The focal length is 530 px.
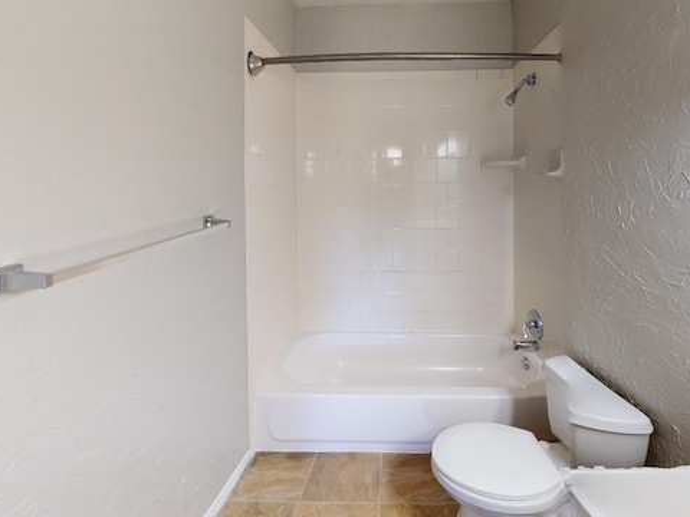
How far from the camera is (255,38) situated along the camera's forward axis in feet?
7.85

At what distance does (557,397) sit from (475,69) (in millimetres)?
2094

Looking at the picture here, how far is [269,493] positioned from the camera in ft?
6.97

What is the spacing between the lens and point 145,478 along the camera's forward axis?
4.80ft

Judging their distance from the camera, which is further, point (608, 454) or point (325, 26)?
point (325, 26)

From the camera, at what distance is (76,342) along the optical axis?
117 cm

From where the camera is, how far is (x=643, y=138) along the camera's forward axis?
5.04ft

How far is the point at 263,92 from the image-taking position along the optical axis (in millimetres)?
2532

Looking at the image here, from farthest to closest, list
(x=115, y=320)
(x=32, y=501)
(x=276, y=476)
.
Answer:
(x=276, y=476), (x=115, y=320), (x=32, y=501)

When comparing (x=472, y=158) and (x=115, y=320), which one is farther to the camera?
(x=472, y=158)

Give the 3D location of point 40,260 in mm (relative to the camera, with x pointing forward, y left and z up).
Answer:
(1063, 584, -4)

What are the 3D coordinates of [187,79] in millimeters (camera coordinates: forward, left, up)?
(1697, 491, 563)

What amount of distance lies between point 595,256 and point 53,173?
1686 millimetres

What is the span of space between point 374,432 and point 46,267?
1670mm

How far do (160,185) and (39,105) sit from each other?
1.60 feet

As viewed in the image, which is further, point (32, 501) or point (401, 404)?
point (401, 404)

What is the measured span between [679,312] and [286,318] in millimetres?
2055

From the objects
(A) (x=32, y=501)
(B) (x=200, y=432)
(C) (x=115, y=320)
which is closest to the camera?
(A) (x=32, y=501)

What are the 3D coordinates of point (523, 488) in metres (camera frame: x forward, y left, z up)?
(1.40, -0.49, -0.63)

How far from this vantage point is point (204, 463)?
187 centimetres

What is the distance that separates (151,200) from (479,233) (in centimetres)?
218

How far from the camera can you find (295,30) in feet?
10.5

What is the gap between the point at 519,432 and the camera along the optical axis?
1732 millimetres
